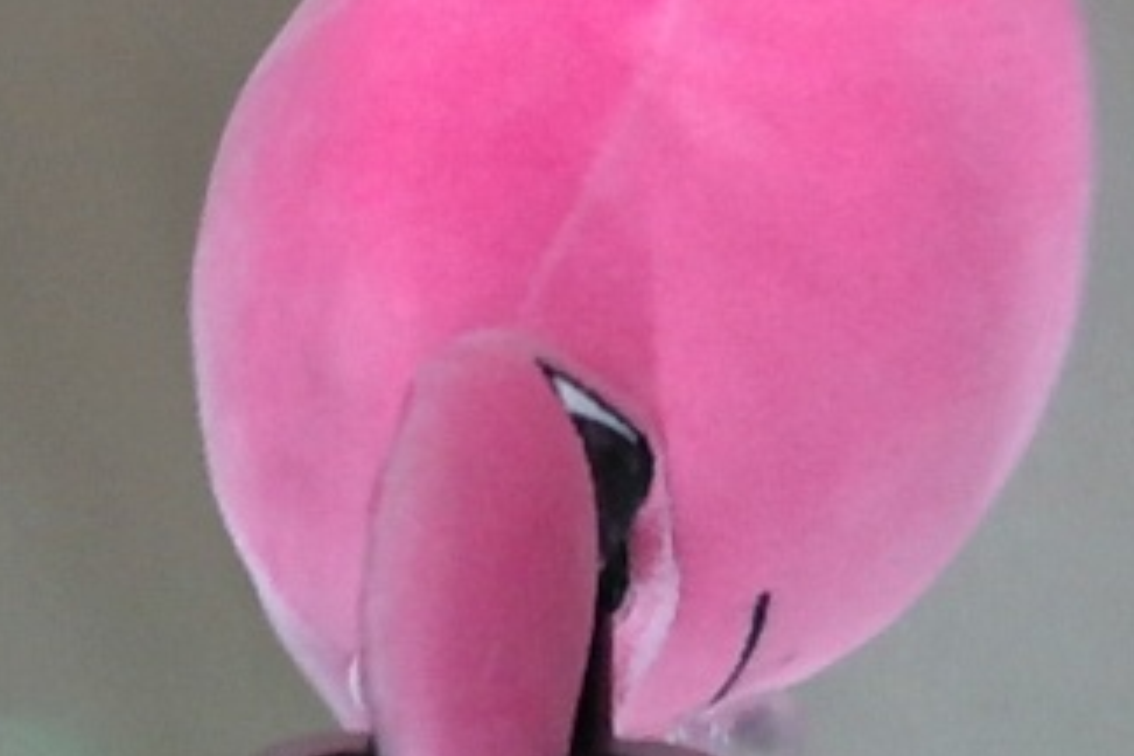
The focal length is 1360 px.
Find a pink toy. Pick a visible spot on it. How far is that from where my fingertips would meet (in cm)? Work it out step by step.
Where the fingertips would meet: pixel (509, 744), depth ≈ 16.4 cm
Pink toy: pixel (680, 110), depth ≈ 24.4 cm
Ahead = object depth − fingertip depth = 24.4 − 16.4 = 8.0 cm
Right of the fingertips ≈ 2.6 cm
Down from the fingertips ≈ -8.4 cm
Total distance = √(ahead² + right² + down²) = √(8.0² + 2.6² + (-8.4)²) = 11.9 cm
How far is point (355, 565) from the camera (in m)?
0.227
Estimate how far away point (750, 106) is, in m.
0.249
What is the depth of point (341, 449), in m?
0.232
